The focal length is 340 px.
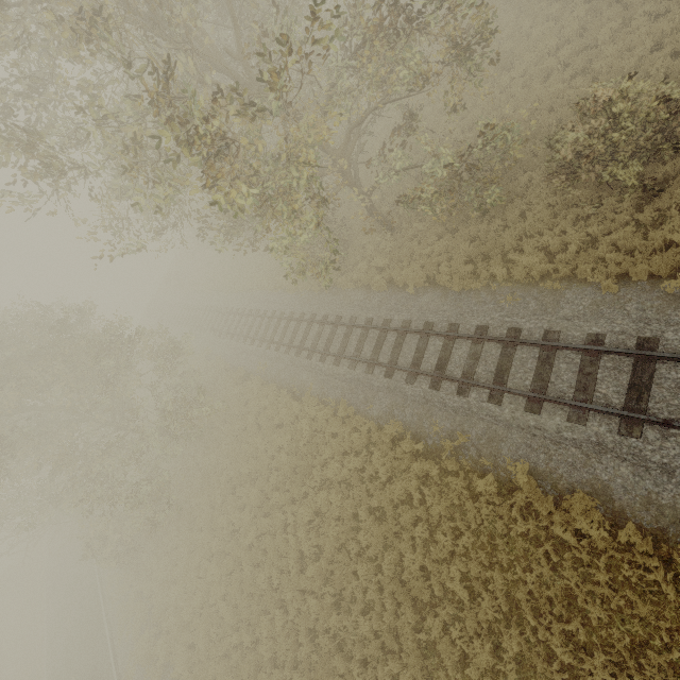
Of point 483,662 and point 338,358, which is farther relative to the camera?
point 338,358

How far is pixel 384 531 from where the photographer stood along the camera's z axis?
36.3ft

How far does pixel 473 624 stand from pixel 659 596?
4.13m

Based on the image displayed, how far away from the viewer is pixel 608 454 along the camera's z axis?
8.07 meters

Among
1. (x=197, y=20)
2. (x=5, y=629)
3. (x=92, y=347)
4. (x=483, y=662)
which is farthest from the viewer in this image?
(x=5, y=629)

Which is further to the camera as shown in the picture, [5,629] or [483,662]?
[5,629]

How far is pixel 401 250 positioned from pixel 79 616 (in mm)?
32530

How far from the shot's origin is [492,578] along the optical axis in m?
9.12

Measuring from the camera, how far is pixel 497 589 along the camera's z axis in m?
8.83

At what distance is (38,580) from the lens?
3328 centimetres

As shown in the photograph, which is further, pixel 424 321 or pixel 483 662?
pixel 424 321

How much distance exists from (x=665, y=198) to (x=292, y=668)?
62.7ft

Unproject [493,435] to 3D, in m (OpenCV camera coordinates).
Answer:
(4.52, 2.80, 10.00)

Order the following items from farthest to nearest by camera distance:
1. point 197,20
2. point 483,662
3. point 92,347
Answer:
1. point 92,347
2. point 197,20
3. point 483,662

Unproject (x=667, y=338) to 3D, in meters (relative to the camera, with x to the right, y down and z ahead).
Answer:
(7.78, -0.04, 8.07)

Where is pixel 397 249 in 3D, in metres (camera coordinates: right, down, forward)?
(2.73, -4.29, 16.05)

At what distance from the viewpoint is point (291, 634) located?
12.1m

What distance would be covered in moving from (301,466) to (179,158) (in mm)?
12182

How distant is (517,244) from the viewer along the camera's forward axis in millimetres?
12516

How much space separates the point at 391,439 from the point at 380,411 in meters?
1.09

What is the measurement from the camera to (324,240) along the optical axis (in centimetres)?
1934

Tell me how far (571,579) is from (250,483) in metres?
13.8

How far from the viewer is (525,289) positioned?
36.6ft
